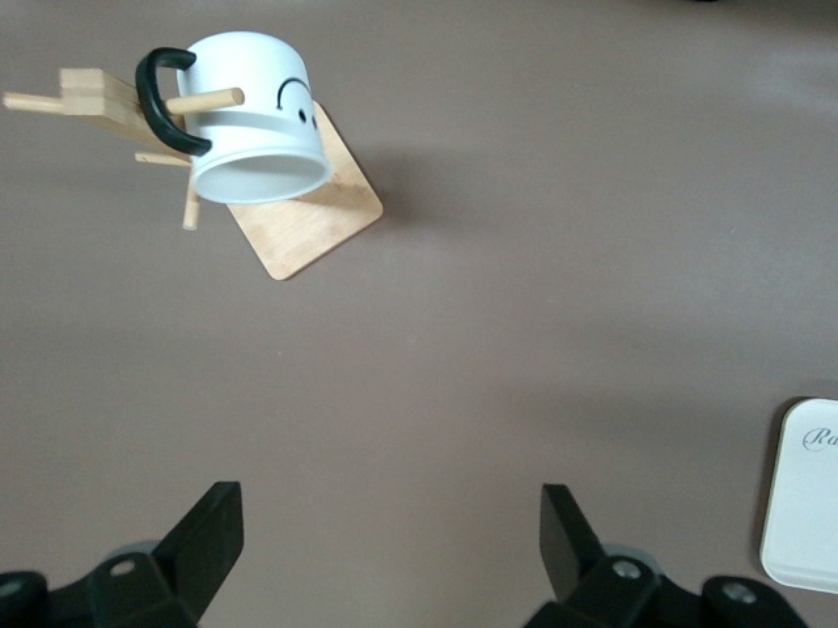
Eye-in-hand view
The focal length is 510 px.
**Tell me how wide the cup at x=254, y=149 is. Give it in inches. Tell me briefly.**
To grasp the cup at x=254, y=149, the gripper must open about 3.8 in.

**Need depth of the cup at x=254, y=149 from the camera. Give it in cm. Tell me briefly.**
The cup at x=254, y=149 is at a depth of 31.0 cm.

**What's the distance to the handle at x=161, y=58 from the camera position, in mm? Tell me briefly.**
From the viewpoint of this photo, the handle at x=161, y=58 is 276 mm away.

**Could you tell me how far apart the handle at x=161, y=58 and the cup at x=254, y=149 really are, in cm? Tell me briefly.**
distance from the handle at x=161, y=58 to the cup at x=254, y=149 is roughly 6.6 cm

